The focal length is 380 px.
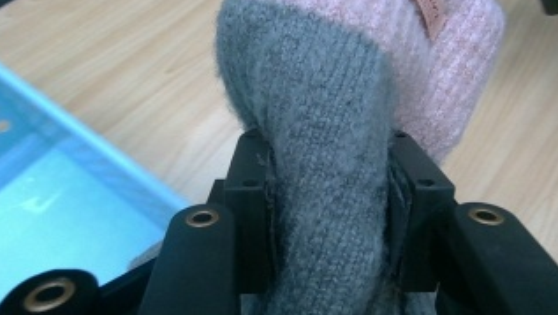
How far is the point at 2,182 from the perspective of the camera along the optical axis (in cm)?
28.0

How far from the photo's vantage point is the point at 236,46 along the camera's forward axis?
0.311ft

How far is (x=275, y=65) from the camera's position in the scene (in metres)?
0.088

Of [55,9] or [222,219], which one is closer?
[222,219]

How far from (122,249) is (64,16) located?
0.246 meters

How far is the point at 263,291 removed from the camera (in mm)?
85

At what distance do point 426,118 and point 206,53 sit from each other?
0.273m

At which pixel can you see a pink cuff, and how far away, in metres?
[463, 53], 0.101 metres

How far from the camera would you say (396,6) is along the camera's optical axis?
91 mm

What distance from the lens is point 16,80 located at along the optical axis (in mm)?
218

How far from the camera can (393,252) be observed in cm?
8.4

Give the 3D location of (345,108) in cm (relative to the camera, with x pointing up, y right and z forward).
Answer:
(1.1, 1.5, 8.3)

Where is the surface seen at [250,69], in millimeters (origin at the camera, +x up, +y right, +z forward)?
(21, -7, 94)

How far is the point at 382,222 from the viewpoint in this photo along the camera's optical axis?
8.5 centimetres

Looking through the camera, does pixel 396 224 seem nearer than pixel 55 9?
Yes

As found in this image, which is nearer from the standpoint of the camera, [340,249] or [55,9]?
[340,249]

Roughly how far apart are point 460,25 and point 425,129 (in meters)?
0.030
